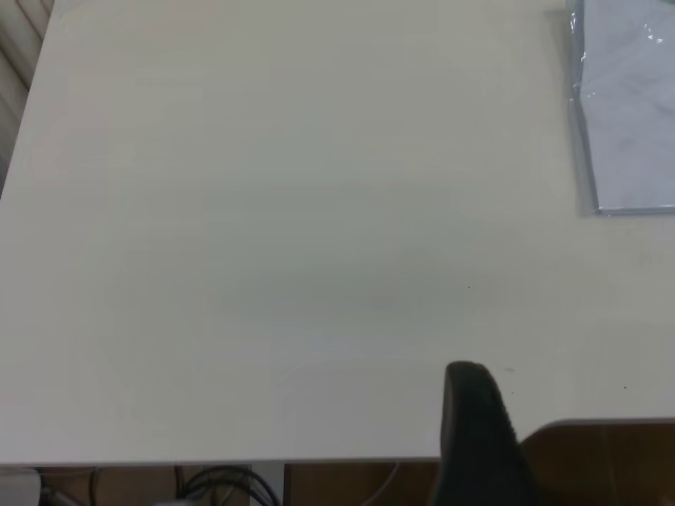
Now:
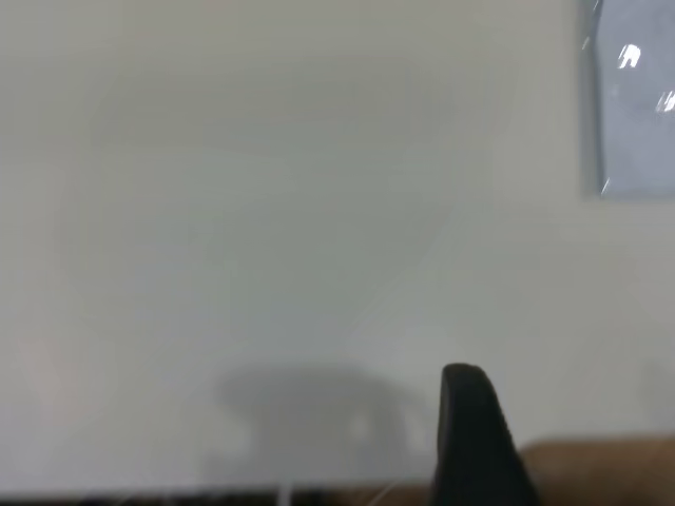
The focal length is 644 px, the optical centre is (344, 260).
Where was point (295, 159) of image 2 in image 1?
[326, 188]
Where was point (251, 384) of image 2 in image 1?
[282, 372]
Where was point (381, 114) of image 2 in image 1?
[399, 153]
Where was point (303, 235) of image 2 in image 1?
[331, 247]
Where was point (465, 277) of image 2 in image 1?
[477, 281]
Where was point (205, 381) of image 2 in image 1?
[239, 369]
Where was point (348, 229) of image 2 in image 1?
[371, 242]
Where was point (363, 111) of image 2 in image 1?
[384, 151]
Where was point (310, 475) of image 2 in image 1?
[335, 456]
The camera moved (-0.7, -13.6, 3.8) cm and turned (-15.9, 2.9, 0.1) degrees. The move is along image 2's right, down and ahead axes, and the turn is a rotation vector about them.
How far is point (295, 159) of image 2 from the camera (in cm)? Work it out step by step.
Match in image 1: (326, 188)
Lens distortion: small
With the camera's turn undone = (326, 188) rotated by (15.9, -2.9, -0.1) degrees = (290, -4)
Shift in y = -4 - 159 = -163 px
Pixels from centre = -4 - 260 = -264 px
Depth = (focal length × move down - pixels from centre × move ahead) / shift = (644 × (-13.6) - (-264) × 3.8) / (-163) = (-8758.4 - (-1003.2)) / (-163) = -7755.2 / (-163) = 47.6 cm
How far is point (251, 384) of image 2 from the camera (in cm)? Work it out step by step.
Match in image 1: (282, 372)
Lens distortion: small
With the camera's turn undone = (282, 372) rotated by (15.9, -2.9, -0.1) degrees = (249, 192)
Shift in y = 192 - 384 = -192 px
Pixels from centre = 192 - 260 = -68 px
Depth = (focal length × move down - pixels from centre × move ahead) / shift = (644 × (-13.6) - (-68) × 3.8) / (-192) = (-8758.4 - (-258.4)) / (-192) = -8500 / (-192) = 44.3 cm
